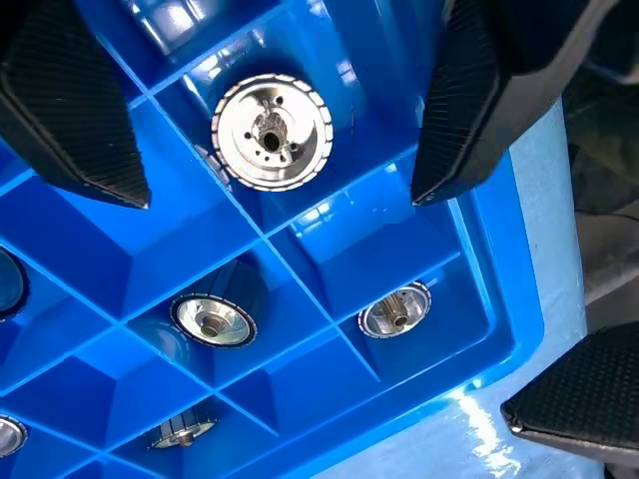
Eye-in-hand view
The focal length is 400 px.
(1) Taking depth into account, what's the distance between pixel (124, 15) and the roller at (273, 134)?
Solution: Close to 0.050 metres.
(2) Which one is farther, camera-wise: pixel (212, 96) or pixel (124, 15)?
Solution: It would be pixel (212, 96).
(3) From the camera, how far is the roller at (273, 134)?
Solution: About 0.121 metres.
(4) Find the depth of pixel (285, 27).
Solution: I'd say 0.124 metres.
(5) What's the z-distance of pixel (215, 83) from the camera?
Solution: Depth: 0.127 metres.
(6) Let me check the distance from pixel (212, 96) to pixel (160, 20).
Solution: Close to 0.026 metres.
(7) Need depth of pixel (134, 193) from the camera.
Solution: Maybe 0.094 metres.
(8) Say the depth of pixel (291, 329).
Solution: About 0.163 metres.
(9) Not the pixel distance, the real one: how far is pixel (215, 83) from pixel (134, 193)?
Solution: About 0.052 metres apart.
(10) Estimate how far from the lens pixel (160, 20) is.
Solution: Approximately 0.112 metres.
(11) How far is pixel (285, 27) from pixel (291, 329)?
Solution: I'd say 0.111 metres.
